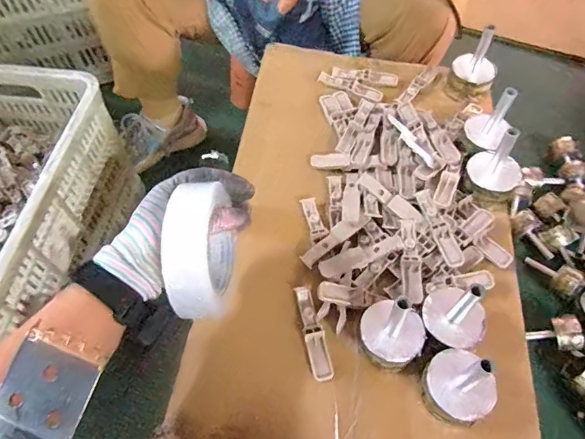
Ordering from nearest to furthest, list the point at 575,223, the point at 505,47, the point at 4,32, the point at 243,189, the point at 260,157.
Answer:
the point at 243,189 → the point at 260,157 → the point at 575,223 → the point at 4,32 → the point at 505,47

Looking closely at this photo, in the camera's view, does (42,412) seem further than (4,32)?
No

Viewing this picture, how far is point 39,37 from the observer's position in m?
1.00

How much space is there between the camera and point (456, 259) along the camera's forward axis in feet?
1.52

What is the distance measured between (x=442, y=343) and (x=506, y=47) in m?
1.17

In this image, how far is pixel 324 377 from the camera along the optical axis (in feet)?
1.38

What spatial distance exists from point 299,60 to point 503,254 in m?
0.40

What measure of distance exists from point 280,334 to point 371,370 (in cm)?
10.0

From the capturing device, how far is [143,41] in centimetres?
71.3

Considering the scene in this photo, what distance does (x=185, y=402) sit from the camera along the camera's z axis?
0.41 m

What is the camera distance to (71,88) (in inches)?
29.29

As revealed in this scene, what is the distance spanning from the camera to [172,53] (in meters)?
0.77

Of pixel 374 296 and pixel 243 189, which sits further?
pixel 374 296

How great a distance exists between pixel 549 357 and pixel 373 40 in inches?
25.33

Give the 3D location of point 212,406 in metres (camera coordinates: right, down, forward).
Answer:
(-0.078, 0.182, 0.408)

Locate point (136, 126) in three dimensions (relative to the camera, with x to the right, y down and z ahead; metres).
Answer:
(-0.346, -0.207, 0.928)

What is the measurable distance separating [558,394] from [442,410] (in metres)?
0.50

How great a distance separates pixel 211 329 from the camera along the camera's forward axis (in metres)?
0.45

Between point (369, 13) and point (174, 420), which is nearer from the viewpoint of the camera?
point (174, 420)

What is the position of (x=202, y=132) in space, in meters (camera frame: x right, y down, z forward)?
(-0.217, -0.211, 1.014)

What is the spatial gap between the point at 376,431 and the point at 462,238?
23.5 centimetres

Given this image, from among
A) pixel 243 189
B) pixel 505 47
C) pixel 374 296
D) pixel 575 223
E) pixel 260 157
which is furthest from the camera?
pixel 505 47

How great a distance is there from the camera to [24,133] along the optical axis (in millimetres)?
810
